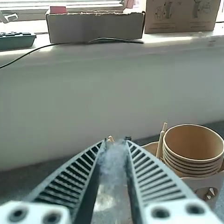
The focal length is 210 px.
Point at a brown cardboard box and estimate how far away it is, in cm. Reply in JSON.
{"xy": [94, 24], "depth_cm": 39.5}
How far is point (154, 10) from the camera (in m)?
0.493
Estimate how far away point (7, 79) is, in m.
0.414
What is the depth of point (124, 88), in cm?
50.5
